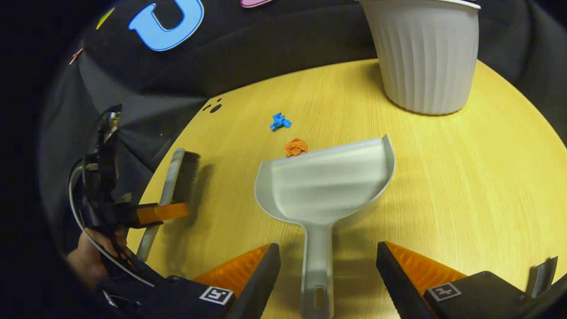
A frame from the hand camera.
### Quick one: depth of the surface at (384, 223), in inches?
Depth: 8 in.

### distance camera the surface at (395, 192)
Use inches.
8 in or so.

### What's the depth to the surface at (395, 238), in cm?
Roughly 17 cm from the viewpoint.

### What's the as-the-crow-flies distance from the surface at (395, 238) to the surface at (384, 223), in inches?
It's about 1 in.

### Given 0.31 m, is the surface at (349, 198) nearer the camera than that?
yes

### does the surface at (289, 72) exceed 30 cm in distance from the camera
yes

